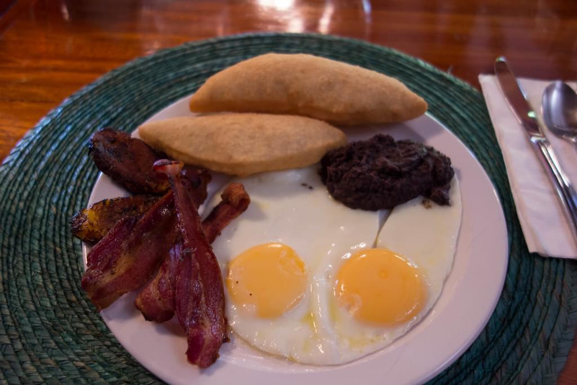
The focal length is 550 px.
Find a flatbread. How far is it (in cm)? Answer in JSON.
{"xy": [309, 92], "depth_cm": 36.3}
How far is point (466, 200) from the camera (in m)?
0.330
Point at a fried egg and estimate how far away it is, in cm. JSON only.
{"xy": [331, 269], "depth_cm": 30.2}
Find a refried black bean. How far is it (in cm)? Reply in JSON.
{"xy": [386, 173], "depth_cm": 33.0}
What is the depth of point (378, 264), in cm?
29.8
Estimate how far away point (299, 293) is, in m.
0.290
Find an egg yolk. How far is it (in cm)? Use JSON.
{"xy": [381, 288], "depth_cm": 28.9}
